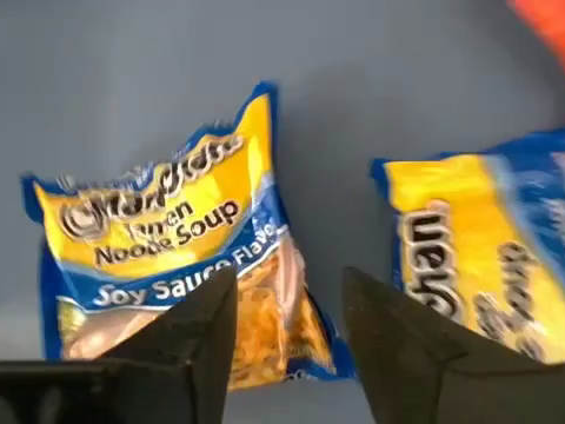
end effector to the packet at (148, 229) axial: 4.3 centimetres
the packet at (148, 229) L/R: left
